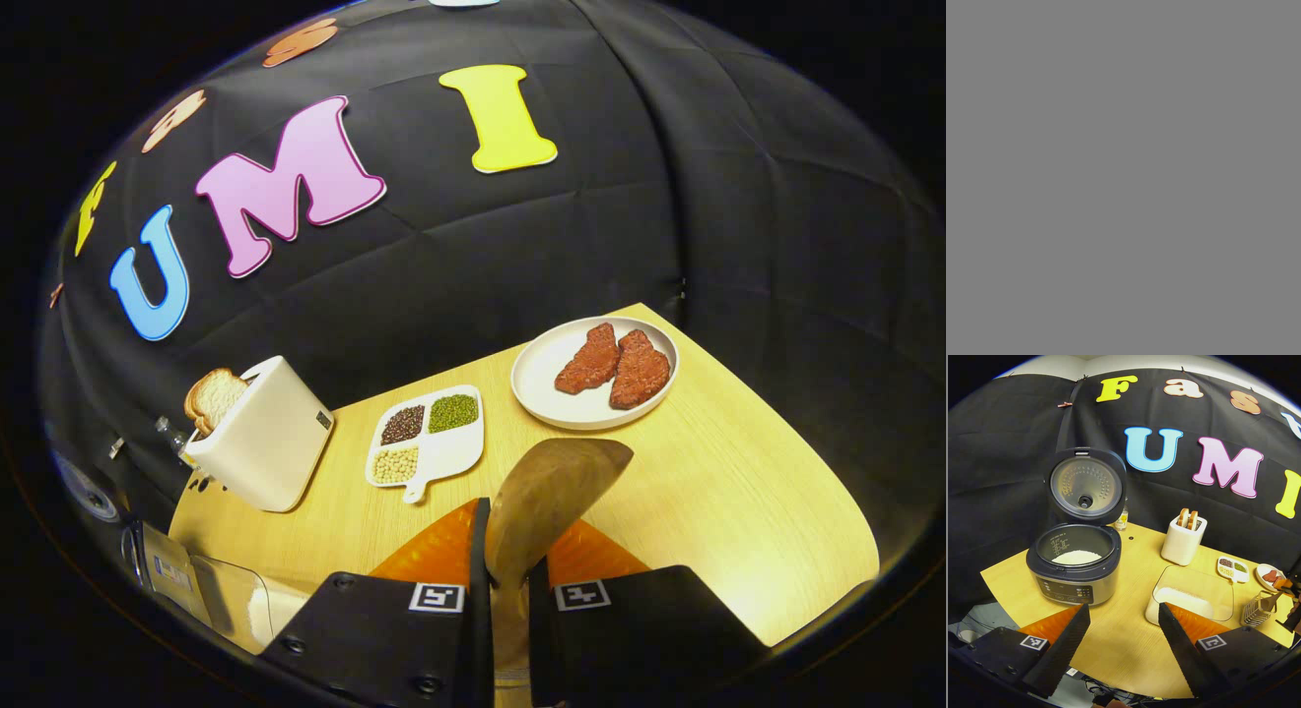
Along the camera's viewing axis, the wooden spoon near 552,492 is 92 mm out.
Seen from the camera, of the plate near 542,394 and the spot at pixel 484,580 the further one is the plate near 542,394.
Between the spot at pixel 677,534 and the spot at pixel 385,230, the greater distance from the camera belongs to the spot at pixel 385,230.
